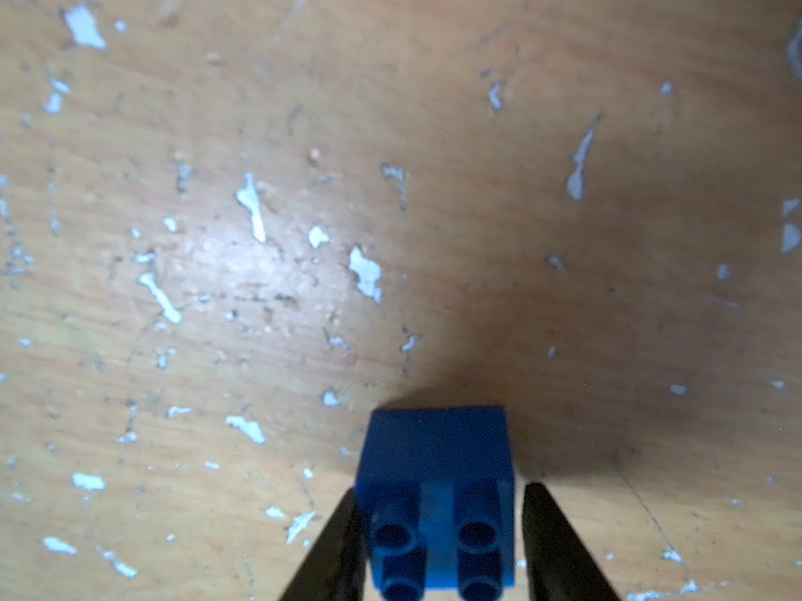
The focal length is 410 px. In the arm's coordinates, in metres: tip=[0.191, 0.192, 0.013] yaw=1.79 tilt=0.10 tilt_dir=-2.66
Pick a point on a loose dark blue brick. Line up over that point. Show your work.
Loose dark blue brick: at (436, 483)
Where the gripper would land: (436, 509)
Offset right in the image ≈ 0.000 m
Offset up in the image ≈ 0.017 m
Image right, in the arm's axes = (cos(yaw), sin(yaw)) = (cos(1.79), sin(1.79)) = (-0.217, 0.976)
Image up, in the arm's axes = (-sin(yaw), cos(yaw)) = (-0.976, -0.217)
Move = offset right * image right + offset up * image up = 0.000 * (-0.217, 0.976) + 0.017 * (-0.976, -0.217) = (-0.017, -0.004) m
Target = tip + move = (0.191, 0.192) + (-0.017, -0.004) = (0.174, 0.188) m
Length of the move = sqrt((-0.017)^2 + (-0.004)^2) = 0.017 m
Already lined up (within 0.02 m)? 0.017 < 0.02, so yes
